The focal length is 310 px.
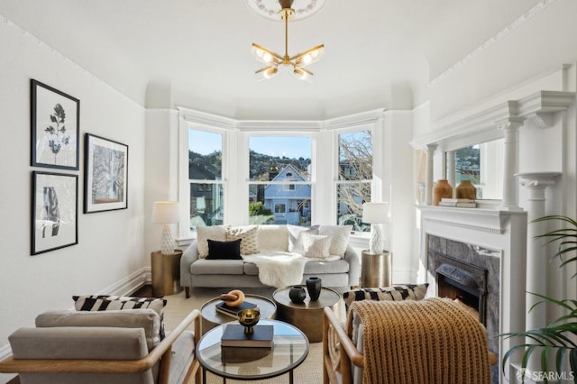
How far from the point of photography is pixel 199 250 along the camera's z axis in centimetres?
414

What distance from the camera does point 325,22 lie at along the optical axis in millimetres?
2904

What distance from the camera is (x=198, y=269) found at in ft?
12.4

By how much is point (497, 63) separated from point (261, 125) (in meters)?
3.43

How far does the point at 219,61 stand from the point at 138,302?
3041 millimetres

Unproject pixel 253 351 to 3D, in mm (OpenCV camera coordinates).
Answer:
(-204, 935, 1808)

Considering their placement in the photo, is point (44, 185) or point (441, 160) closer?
point (44, 185)

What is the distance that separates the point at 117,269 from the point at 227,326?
2.38 m

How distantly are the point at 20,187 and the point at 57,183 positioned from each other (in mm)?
380

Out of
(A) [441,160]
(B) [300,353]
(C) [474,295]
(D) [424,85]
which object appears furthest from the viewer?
(D) [424,85]

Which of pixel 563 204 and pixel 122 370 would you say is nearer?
pixel 122 370

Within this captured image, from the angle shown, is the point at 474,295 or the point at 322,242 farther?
the point at 322,242

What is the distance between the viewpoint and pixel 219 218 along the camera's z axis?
5043 mm

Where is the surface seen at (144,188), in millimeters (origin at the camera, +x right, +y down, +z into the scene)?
(-2070, -45, 4430)

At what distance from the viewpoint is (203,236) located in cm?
423

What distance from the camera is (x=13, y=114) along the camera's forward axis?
2279 mm

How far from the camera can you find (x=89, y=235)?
10.5 feet

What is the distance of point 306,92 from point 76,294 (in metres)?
3.93

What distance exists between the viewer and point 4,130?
221 cm

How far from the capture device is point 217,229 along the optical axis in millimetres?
4344

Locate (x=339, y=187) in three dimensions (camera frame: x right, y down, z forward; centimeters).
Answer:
(83, -7, 504)

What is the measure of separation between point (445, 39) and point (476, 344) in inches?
110

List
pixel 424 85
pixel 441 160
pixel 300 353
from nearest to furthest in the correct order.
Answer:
pixel 300 353 < pixel 441 160 < pixel 424 85
